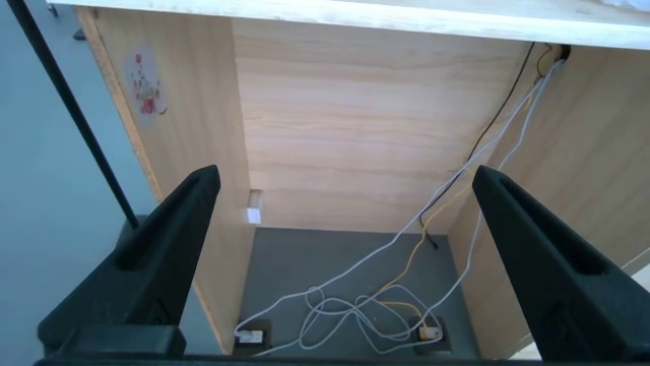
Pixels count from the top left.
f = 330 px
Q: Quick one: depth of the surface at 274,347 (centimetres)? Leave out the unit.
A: 102.1
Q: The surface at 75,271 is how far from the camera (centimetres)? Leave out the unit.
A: 110.3
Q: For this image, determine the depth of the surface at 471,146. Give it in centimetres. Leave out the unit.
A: 102.0
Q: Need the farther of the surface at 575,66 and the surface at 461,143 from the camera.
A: surface at 461,143
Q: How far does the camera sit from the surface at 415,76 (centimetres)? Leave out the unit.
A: 86.1
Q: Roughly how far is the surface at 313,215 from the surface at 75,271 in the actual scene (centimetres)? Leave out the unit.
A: 76.5
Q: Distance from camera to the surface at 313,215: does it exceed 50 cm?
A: yes
